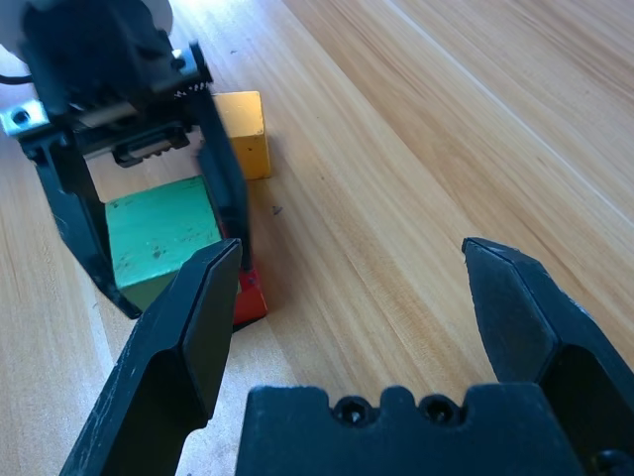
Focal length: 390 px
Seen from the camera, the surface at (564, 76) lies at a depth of 31.3 cm.
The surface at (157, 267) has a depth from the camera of 14.4 cm.
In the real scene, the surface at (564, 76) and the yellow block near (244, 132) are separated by 27.0 cm, point to point.
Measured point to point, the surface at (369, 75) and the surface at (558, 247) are 19.1 cm apart.
